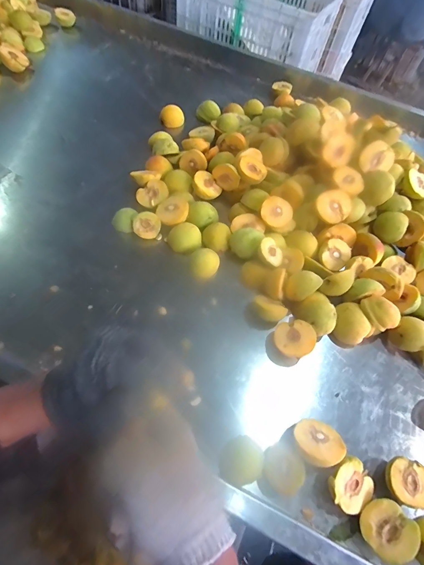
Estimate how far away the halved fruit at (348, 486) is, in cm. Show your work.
Opposite edges: (366, 470), (336, 505)
Actual size ≈ 5.7 cm
Size in the image = sqrt((366 - 336)^2 + (505 - 470)^2) = 46 px
Focal length ≈ 300 px
Distance from the camera = focal length * actual size / size in the image = 300 * 5.7 / 46 = 37.2 cm
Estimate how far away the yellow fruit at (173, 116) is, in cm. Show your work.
Opposite edges: (172, 104), (172, 129)
Actual size ≈ 6.5 cm
Size in the image = 129 - 104 = 25 px
Distance from the camera = focal length * actual size / size in the image = 300 * 6.5 / 25 = 78.0 cm
